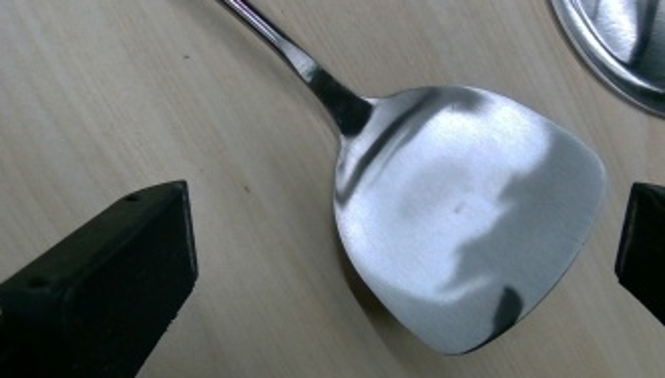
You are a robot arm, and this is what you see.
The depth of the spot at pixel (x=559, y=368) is 17.6 cm.
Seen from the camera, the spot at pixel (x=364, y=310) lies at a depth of 16.7 cm.
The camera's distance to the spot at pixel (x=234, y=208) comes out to 15.9 cm.
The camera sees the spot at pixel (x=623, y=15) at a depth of 15.9 cm.
